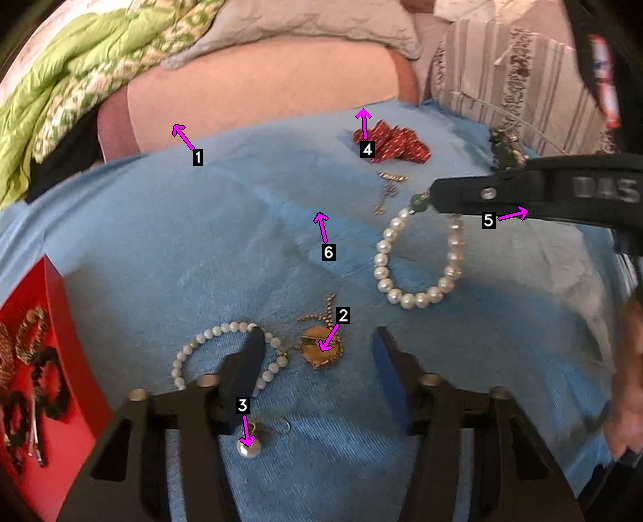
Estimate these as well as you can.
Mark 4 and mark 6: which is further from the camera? Mark 4
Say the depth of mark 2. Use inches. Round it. 5 in
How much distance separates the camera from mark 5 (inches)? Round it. 3 in
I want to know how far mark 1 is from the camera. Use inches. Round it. 14 in
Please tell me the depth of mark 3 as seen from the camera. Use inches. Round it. 3 in
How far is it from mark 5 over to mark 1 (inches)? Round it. 21 in
